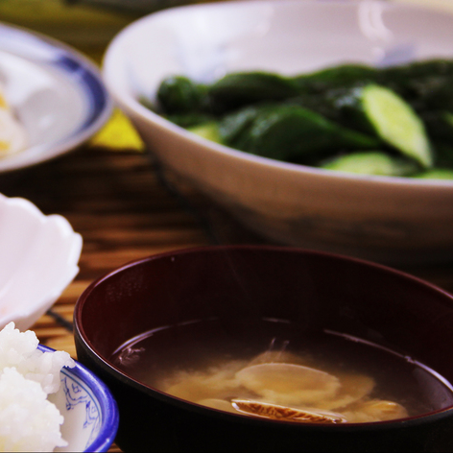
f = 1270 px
How far from the camera would you say the clam shell at 284,412 is? Answer in cm.
Roughly 33 centimetres

